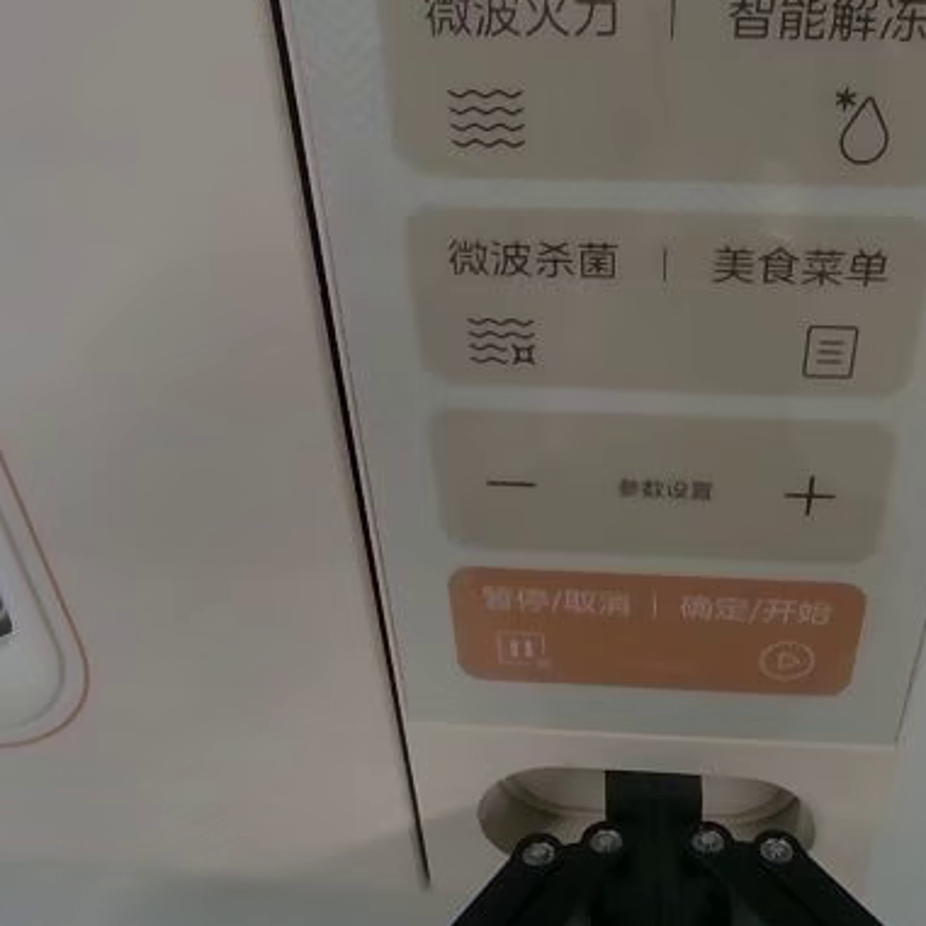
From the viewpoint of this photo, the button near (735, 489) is 0.123m away.
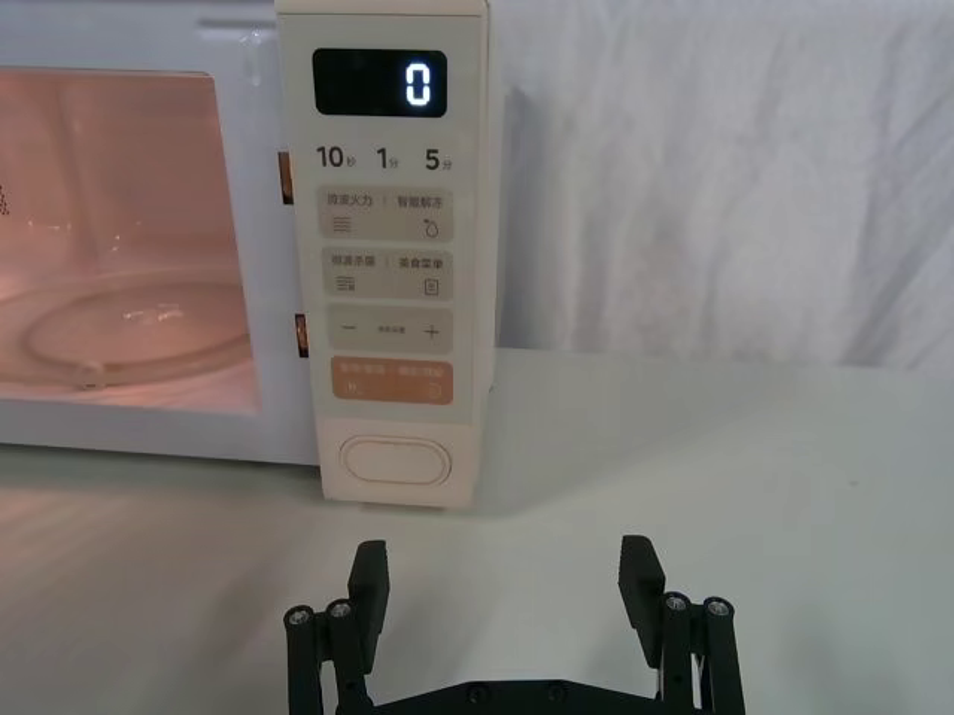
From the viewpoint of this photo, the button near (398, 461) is 0.302m away.
